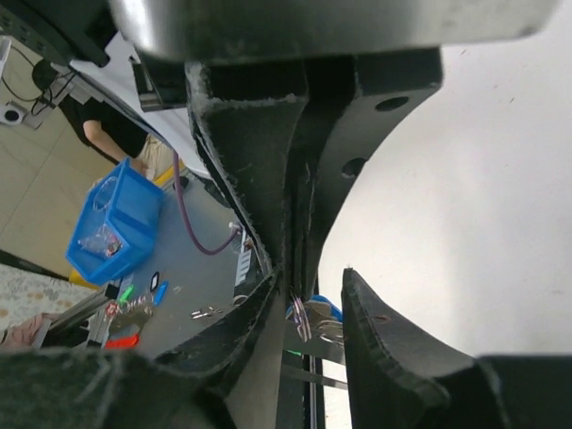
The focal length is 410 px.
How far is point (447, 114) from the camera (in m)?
0.490
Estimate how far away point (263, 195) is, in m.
0.118
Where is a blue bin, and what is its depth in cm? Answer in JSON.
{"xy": [123, 202], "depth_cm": 84.3}
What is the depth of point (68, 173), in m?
2.668
